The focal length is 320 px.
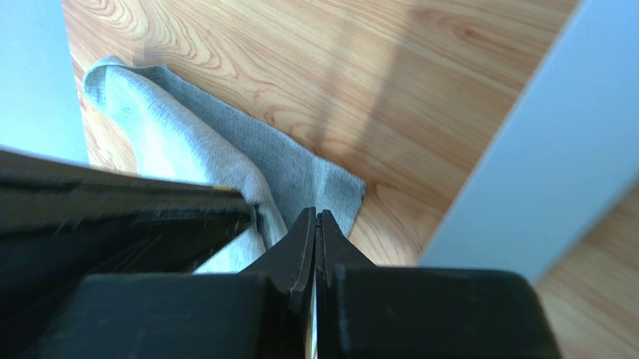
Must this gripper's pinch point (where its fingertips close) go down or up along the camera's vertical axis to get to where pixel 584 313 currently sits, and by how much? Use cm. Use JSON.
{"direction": "down", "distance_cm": 2.5}

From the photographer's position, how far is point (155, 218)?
91mm

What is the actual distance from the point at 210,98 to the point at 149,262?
0.14m

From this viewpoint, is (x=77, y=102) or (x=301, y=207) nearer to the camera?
(x=301, y=207)

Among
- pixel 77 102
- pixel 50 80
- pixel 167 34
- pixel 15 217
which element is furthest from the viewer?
pixel 77 102

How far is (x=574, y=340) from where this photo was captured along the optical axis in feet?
0.34

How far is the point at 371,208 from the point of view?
147 millimetres

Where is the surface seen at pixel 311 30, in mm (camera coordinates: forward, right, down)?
(144, -2, -67)

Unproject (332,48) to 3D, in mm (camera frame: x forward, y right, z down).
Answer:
(139, 7, -56)

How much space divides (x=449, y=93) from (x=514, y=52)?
22 mm

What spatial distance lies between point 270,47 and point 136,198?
4.24 inches

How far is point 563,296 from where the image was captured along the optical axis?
0.338 feet

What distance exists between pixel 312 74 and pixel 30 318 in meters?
0.13

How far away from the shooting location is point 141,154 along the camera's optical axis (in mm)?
288

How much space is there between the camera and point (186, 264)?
0.11 metres

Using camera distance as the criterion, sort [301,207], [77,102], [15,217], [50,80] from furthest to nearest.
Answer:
[77,102] > [50,80] > [301,207] > [15,217]

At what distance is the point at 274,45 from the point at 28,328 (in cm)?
14.3

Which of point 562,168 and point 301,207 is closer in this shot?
point 562,168

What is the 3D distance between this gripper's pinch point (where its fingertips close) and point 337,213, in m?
0.01

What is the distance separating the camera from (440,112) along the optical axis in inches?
4.51

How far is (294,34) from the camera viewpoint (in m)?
0.15

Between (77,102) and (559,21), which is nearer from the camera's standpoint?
(559,21)

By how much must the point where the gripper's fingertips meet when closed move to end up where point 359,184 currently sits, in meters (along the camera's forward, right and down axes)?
(-0.002, 0.021, -0.015)

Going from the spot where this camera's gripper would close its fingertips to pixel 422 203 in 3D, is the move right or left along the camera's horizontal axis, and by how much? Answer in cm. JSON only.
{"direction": "right", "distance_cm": 4.3}

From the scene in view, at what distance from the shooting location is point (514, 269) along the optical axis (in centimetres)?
9.1

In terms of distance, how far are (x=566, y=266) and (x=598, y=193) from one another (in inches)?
1.48

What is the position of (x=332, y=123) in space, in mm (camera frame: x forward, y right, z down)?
(150, 8, -26)
